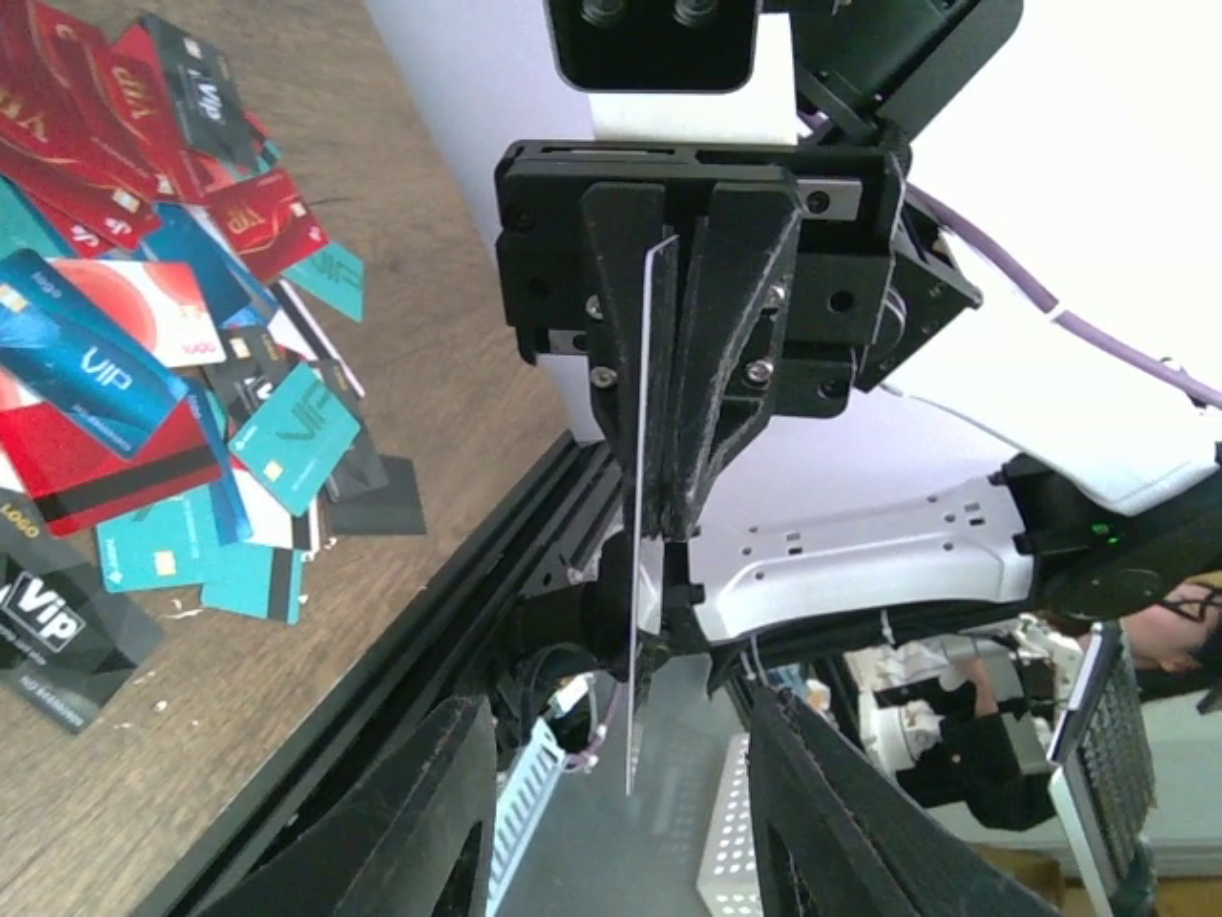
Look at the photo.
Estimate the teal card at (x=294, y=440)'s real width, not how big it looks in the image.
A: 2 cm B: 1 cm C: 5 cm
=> C
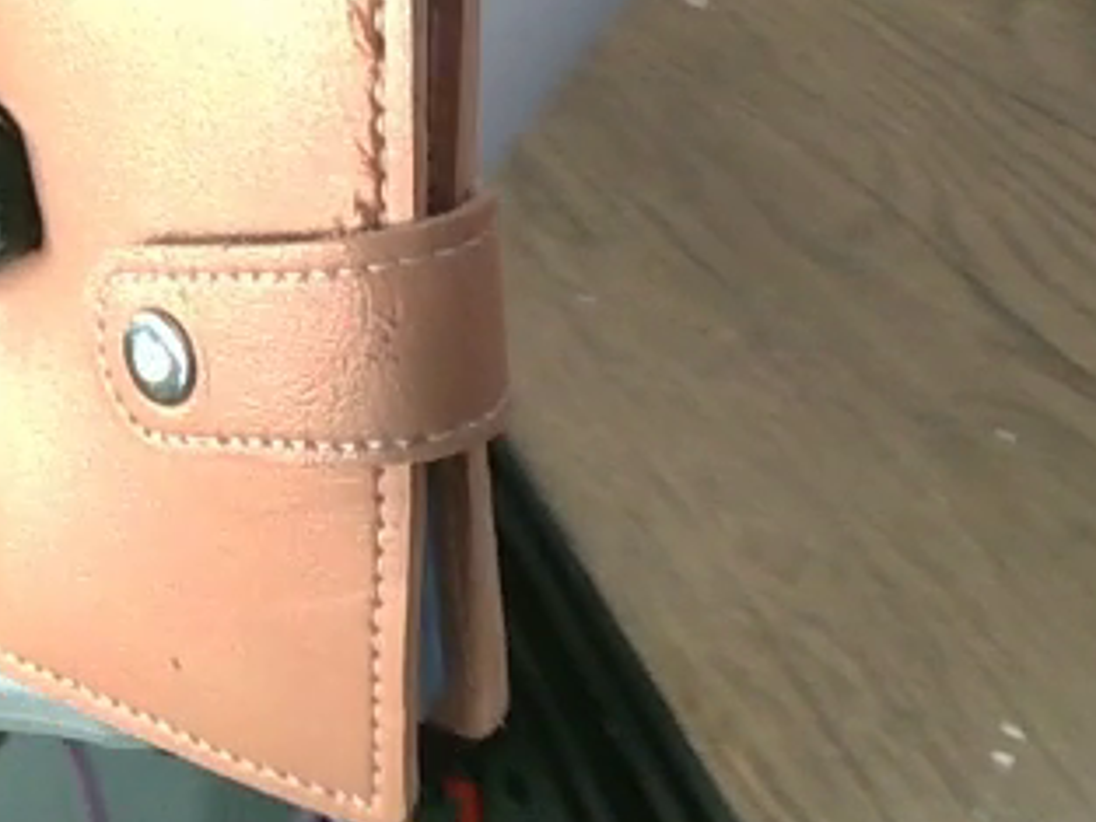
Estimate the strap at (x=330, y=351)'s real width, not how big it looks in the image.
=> 2 cm.
